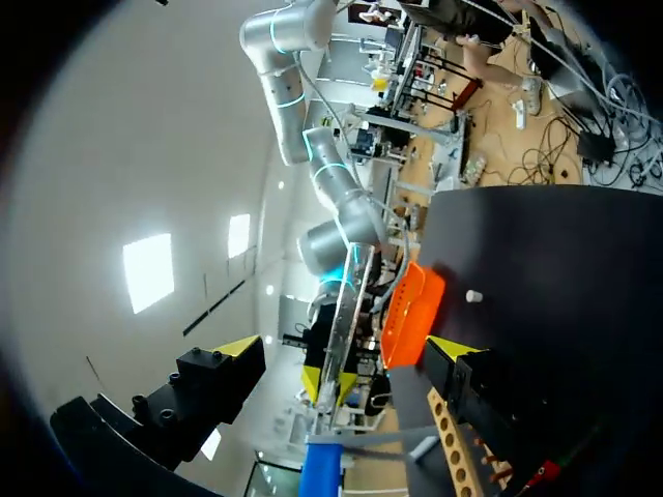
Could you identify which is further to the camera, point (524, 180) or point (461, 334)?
point (524, 180)

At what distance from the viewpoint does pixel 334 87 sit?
14.856 feet

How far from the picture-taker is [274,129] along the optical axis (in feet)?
11.24

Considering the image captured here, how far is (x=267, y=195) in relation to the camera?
3.74 metres

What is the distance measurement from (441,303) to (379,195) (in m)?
1.77

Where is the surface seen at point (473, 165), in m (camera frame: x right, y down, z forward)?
(1.119, -0.807, 1.514)

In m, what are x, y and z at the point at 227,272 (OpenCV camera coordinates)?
(-1.706, 0.197, 2.939)

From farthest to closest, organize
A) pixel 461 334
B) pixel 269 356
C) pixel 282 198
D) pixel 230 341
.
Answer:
pixel 269 356 → pixel 282 198 → pixel 230 341 → pixel 461 334

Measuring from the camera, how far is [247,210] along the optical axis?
3.26 m

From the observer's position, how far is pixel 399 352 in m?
0.53

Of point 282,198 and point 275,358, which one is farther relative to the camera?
point 275,358

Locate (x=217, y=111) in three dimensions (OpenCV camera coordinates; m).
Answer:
(-1.400, -1.652, 1.733)

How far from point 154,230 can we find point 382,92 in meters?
5.36

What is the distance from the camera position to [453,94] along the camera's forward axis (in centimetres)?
189.0

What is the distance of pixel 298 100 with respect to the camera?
0.44 metres

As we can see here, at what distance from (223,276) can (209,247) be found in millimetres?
604

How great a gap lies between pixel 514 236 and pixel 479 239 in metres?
0.11

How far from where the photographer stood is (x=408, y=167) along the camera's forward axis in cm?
396.1

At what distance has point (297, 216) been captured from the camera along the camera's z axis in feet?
17.26

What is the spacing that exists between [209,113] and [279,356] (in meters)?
6.05

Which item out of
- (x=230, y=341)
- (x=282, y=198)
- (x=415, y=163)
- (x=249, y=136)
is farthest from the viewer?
(x=282, y=198)

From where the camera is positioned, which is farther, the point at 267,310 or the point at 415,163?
the point at 267,310

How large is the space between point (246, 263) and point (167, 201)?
7.214ft
